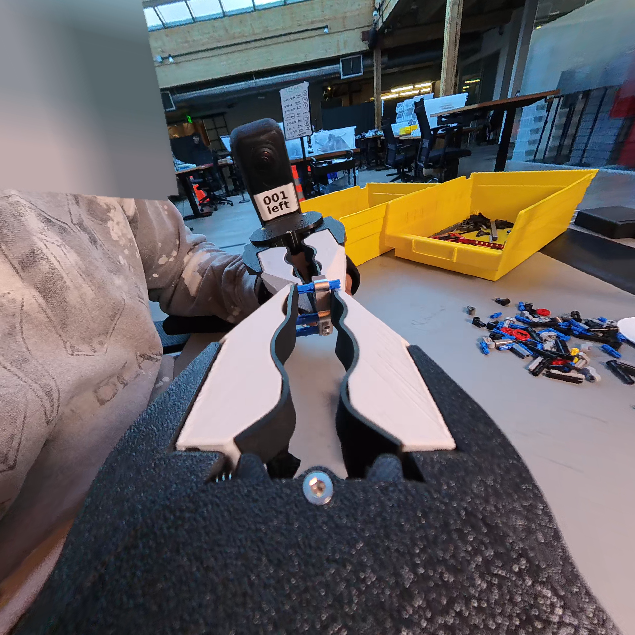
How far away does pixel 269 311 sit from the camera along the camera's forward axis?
11.3cm

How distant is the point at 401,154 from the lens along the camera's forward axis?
418.8cm

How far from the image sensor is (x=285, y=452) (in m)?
0.22

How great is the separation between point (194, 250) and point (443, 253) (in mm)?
385

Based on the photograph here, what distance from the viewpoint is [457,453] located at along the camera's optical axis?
0.204ft

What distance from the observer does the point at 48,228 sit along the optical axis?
197mm

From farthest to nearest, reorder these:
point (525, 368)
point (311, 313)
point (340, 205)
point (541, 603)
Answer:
point (340, 205) > point (525, 368) > point (311, 313) > point (541, 603)

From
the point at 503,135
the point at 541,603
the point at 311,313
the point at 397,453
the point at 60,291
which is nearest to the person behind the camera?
the point at 541,603

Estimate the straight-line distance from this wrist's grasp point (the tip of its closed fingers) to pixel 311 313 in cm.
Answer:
1.3

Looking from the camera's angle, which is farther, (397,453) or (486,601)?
(397,453)

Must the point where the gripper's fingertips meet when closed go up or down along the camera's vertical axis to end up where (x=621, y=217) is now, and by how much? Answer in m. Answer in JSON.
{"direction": "up", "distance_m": 0.155}

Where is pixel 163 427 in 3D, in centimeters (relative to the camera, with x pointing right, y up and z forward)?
(-3.9, -2.8, 6.7)

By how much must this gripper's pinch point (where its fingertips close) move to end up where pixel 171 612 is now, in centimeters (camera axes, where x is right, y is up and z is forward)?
(-2.1, -5.7, -11.5)

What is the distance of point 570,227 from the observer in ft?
1.70

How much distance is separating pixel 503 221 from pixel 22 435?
2.468ft

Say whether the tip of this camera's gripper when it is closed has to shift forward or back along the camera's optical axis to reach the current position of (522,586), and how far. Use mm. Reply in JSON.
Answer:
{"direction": "back", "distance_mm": 112}

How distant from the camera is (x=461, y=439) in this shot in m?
0.07

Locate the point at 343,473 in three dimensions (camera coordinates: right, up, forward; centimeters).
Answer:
(1.9, -11.8, 20.1)

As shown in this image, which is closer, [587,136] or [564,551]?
[564,551]

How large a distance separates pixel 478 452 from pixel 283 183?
0.827ft

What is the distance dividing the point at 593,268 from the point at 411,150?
4.64m

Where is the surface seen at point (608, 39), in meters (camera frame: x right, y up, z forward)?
(3.666, 3.504, 3.362)

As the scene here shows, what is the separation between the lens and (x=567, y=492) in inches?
6.72

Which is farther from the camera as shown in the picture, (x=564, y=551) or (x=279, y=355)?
(x=279, y=355)

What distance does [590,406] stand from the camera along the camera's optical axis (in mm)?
215

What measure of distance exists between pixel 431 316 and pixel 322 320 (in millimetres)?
249

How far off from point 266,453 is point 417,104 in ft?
12.51
